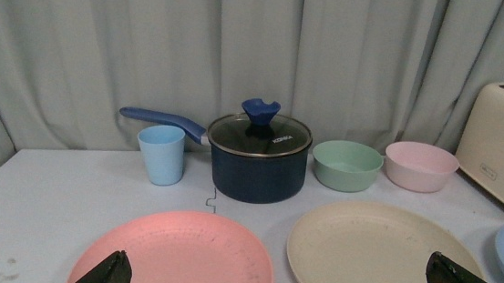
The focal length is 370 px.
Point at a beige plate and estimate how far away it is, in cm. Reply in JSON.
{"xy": [358, 254], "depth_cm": 46.8}
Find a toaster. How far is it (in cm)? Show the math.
Position in the image: (491, 154)
Edge pixels: (492, 84), (492, 195)
Span in pixels = 195 - 84 = 111 px
Actual span ~ 18.4 cm
Distance from the camera = focal length * actual span / span in pixels = 370 * 18.4 / 111 = 61.3 cm
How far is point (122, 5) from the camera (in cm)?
55.0
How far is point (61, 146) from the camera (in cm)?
70.8
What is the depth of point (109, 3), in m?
0.55
